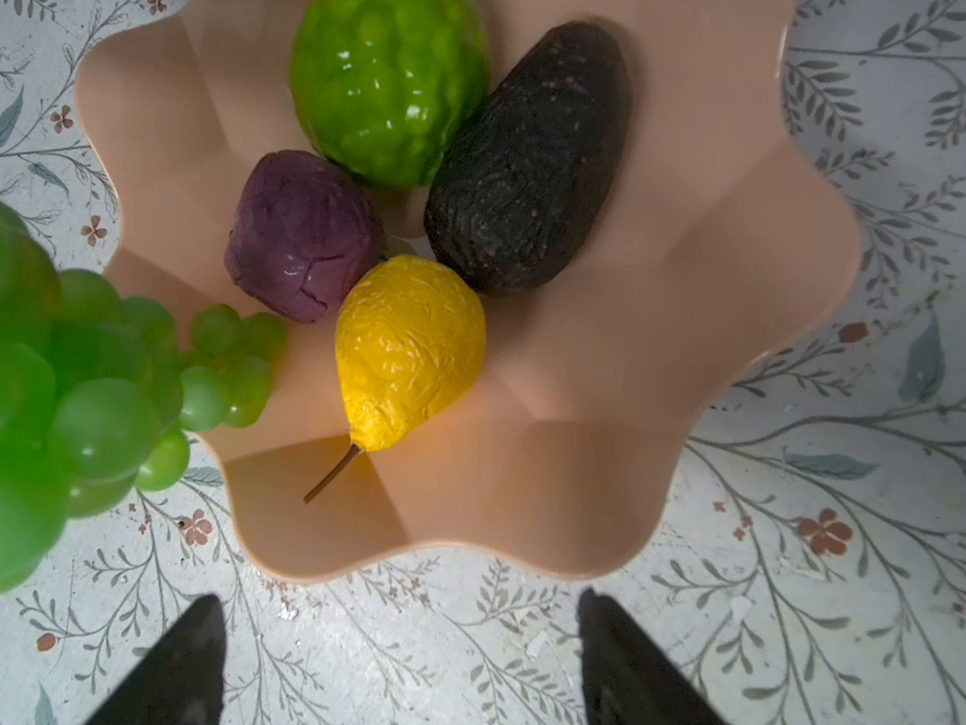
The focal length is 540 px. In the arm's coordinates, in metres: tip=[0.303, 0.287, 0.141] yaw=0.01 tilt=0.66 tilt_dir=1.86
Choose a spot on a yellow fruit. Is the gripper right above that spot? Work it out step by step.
Yellow fruit: at (410, 336)
Spot straight below the gripper: (454, 531)
Offset right in the picture ≈ -0.010 m
Offset up in the picture ≈ 0.057 m
Picture right, in the arm's axes = (cos(yaw), sin(yaw)) = (cos(0.01), sin(0.01)) = (1.000, 0.010)
Picture up, in the arm's axes = (-sin(yaw), cos(yaw)) = (-0.010, 1.000)
Move = offset right × picture right + offset up × picture up = -0.010 × (1.000, 0.010) + 0.057 × (-0.010, 1.000) = (-0.011, 0.057) m
Target = tip + move = (0.303, 0.287) + (-0.011, 0.057) = (0.292, 0.344) m
Distance to move = √((-0.011)² + 0.057²) = 0.058 m
Lined up (within 0.02 m)? 0.058 ≥ 0.02, so no
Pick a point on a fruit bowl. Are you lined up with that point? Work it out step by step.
Fruit bowl: at (719, 259)
Spot straight below the gripper: (454, 531)
Offset right in the picture ≈ 0.084 m
Offset up in the picture ≈ 0.078 m
Picture right, in the arm's axes = (cos(yaw), sin(yaw)) = (cos(0.01), sin(0.01)) = (1.000, 0.010)
Picture up, in the arm's axes = (-sin(yaw), cos(yaw)) = (-0.010, 1.000)
Move = offset right × picture right + offset up × picture up = 0.084 × (1.000, 0.010) + 0.078 × (-0.010, 1.000) = (0.083, 0.079) m
Target = tip + move = (0.303, 0.287) + (0.083, 0.079) = (0.386, 0.366) m
Distance to move = √(0.083² + 0.079²) = 0.115 m
Lined up (within 0.02 m)? 0.115 ≥ 0.02, so no
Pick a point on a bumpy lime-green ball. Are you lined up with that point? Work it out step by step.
Bumpy lime-green ball: at (389, 59)
Spot straight below the gripper: (454, 531)
Offset right in the picture ≈ -0.014 m
Offset up in the picture ≈ 0.135 m
Picture right, in the arm's axes = (cos(yaw), sin(yaw)) = (cos(0.01), sin(0.01)) = (1.000, 0.010)
Picture up, in the arm's axes = (-sin(yaw), cos(yaw)) = (-0.010, 1.000)
Move = offset right × picture right + offset up × picture up = -0.014 × (1.000, 0.010) + 0.135 × (-0.010, 1.000) = (-0.015, 0.135) m
Target = tip + move = (0.303, 0.287) + (-0.015, 0.135) = (0.288, 0.422) m
Distance to move = √((-0.015)² + 0.135²) = 0.136 m
Lined up (within 0.02 m)? 0.136 ≥ 0.02, so no
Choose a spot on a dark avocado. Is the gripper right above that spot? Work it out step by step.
Dark avocado: at (527, 173)
Spot straight below the gripper: (454, 531)
Offset right in the picture ≈ 0.026 m
Offset up in the picture ≈ 0.104 m
Picture right, in the arm's axes = (cos(yaw), sin(yaw)) = (cos(0.01), sin(0.01)) = (1.000, 0.010)
Picture up, in the arm's axes = (-sin(yaw), cos(yaw)) = (-0.010, 1.000)
Move = offset right × picture right + offset up × picture up = 0.026 × (1.000, 0.010) + 0.104 × (-0.010, 1.000) = (0.025, 0.104) m
Target = tip + move = (0.303, 0.287) + (0.025, 0.104) = (0.328, 0.391) m
Distance to move = √(0.025² + 0.104²) = 0.107 m
Lined up (within 0.02 m)? 0.107 ≥ 0.02, so no
